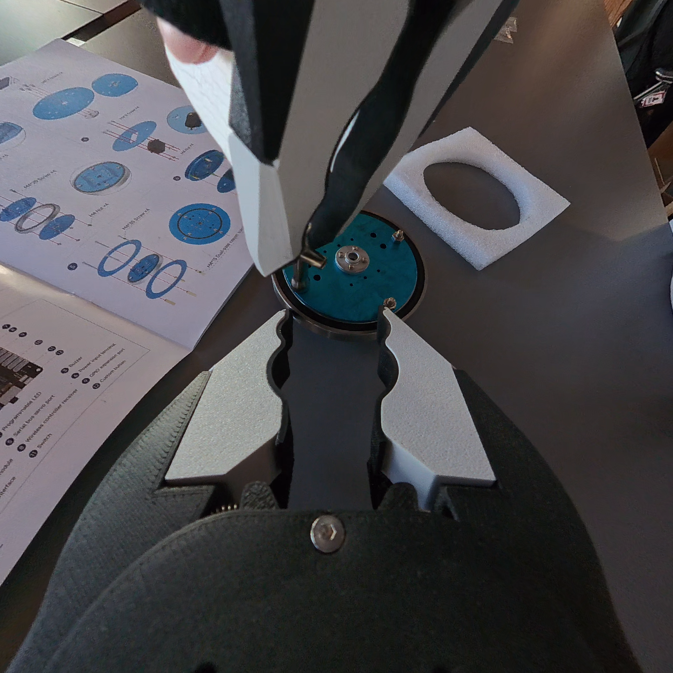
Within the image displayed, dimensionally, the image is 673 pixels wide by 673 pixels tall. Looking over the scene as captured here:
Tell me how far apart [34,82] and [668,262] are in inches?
22.05

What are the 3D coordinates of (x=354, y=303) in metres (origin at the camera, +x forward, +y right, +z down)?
(0.157, 0.010, -0.018)

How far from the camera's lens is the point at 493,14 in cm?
7.7

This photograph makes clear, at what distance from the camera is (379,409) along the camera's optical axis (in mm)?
79

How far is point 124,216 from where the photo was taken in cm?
19.1

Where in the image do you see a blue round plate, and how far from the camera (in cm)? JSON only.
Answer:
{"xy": [364, 284], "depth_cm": 16.3}

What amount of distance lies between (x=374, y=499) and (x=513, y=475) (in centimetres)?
9.4

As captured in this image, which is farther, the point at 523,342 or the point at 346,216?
the point at 523,342

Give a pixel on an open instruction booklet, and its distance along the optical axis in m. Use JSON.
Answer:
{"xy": [109, 182], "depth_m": 0.202}

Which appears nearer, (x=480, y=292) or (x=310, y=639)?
(x=310, y=639)

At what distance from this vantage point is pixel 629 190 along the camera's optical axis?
0.921ft

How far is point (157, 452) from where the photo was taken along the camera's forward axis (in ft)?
0.224

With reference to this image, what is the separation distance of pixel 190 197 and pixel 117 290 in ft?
0.284

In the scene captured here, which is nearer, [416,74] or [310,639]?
[310,639]

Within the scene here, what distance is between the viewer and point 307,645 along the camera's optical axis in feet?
0.127

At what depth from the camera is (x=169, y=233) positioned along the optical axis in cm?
19.0

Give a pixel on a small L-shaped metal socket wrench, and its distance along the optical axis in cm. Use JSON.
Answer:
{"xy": [311, 258], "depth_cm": 12.7}

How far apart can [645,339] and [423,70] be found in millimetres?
248

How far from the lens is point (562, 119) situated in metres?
0.324

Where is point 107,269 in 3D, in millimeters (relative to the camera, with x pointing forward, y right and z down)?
(172, -140, -41)
